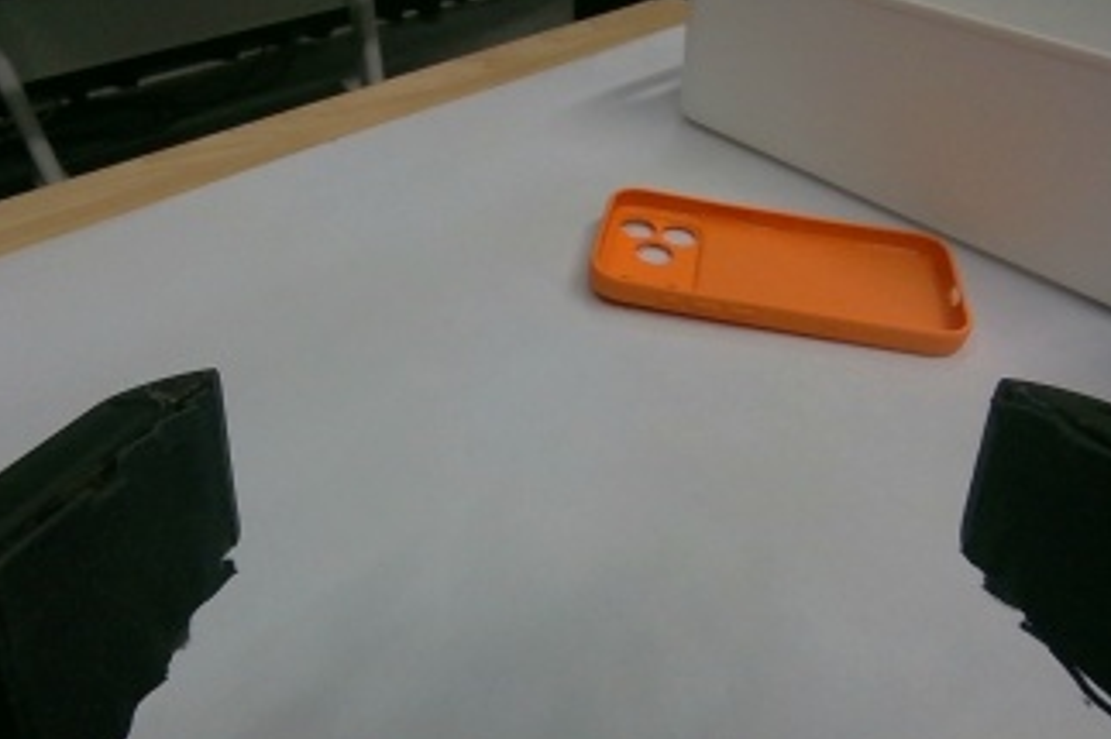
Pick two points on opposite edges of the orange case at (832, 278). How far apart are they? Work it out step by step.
Actual span ≈ 15.6 cm
Edges: (595, 241), (965, 300)
Span in pixels = √((965 - 595)² + (300 - 241)²) = 375 px
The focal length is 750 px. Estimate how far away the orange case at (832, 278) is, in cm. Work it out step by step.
Depth = focal length · actual span / span in pixels = 750 · 15.6 / 375 = 31.2 cm
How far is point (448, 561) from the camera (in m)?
0.224
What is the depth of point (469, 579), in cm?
22.0
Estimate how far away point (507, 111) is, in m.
0.448
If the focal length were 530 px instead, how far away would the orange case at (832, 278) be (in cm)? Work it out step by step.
Depth = focal length · actual span / span in pixels = 530 · 15.6 / 375 = 22.0 cm
